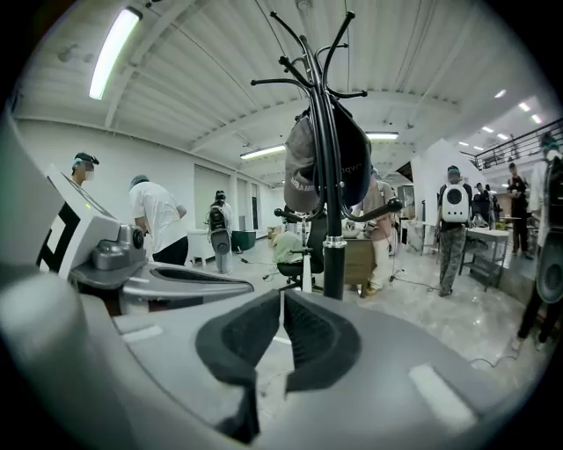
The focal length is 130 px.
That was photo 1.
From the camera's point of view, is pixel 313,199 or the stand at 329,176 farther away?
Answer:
pixel 313,199
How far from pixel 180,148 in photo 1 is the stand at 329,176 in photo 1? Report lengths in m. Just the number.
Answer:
3.58
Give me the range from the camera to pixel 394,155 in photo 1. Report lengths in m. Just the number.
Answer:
3.20
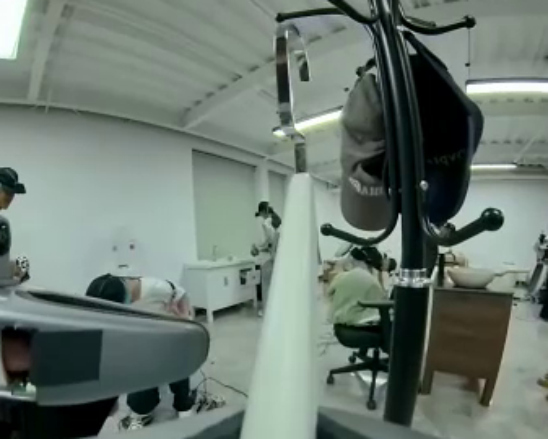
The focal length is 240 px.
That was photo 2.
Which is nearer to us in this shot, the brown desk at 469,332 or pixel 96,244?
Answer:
brown desk at 469,332
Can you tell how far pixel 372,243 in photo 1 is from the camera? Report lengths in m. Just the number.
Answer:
1.39
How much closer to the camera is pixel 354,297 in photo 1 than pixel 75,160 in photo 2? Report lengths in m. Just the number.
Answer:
1.02
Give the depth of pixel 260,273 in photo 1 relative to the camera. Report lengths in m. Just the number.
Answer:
2.42
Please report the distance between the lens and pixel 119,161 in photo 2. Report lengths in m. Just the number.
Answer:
2.90
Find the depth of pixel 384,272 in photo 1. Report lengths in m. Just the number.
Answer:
1.45
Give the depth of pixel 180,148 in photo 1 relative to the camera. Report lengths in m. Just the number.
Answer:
2.35
